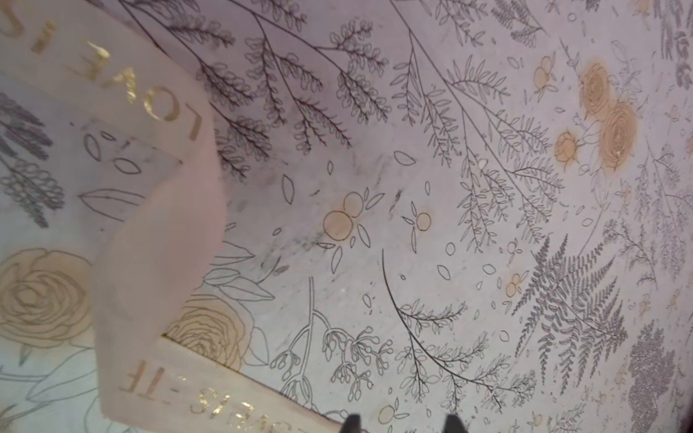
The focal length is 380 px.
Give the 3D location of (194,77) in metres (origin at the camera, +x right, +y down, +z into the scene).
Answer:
(-0.045, -0.039, 0.123)

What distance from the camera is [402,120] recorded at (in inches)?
6.12

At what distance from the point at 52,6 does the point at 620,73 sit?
0.883 feet

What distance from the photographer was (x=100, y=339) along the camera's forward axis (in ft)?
0.416

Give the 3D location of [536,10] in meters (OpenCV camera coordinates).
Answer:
(0.095, -0.096, 0.175)

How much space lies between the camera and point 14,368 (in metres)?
0.120

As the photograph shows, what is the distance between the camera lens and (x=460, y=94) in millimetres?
165

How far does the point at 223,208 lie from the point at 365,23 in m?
0.081

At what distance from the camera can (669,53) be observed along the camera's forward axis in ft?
0.767

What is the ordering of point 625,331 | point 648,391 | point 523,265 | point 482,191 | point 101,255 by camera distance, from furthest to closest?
1. point 648,391
2. point 625,331
3. point 523,265
4. point 482,191
5. point 101,255

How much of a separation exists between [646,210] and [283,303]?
278 millimetres

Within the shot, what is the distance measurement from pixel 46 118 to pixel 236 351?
86 mm

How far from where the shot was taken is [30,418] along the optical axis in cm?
12.3

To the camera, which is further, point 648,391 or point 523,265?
point 648,391

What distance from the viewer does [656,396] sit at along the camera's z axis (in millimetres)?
333

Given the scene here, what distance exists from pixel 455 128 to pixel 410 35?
43 mm

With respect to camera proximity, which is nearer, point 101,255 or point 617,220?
point 101,255

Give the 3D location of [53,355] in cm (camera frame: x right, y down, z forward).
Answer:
(-8.3, 3.7, 12.3)

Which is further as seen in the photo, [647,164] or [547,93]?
[647,164]

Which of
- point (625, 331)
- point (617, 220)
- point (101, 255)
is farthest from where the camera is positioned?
point (625, 331)

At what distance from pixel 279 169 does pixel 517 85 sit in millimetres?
125

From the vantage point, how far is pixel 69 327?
0.404 ft

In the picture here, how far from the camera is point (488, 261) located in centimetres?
19.3
